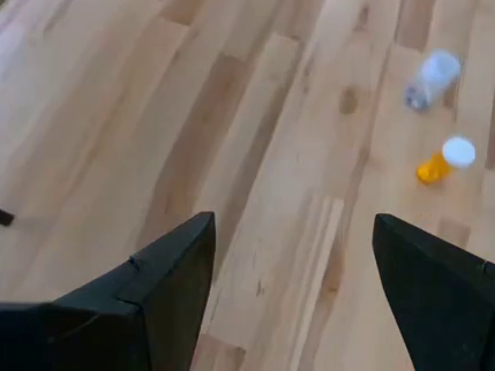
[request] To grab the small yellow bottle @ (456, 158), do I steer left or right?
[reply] Right, I think.
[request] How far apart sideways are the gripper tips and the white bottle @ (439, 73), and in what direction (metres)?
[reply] Roughly 0.155 m right for the white bottle @ (439, 73).
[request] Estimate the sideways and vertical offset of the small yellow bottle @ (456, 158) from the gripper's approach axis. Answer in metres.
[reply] In gripper coordinates, pointing the fingers straight at the small yellow bottle @ (456, 158) calls for a shift of 0.153 m right and 0.048 m down.
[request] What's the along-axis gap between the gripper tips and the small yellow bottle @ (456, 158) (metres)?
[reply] The small yellow bottle @ (456, 158): 0.211 m.
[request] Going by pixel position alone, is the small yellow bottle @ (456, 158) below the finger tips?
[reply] No.
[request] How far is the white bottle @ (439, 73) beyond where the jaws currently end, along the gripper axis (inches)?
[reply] Roughly 10.8 in ahead of the tips.
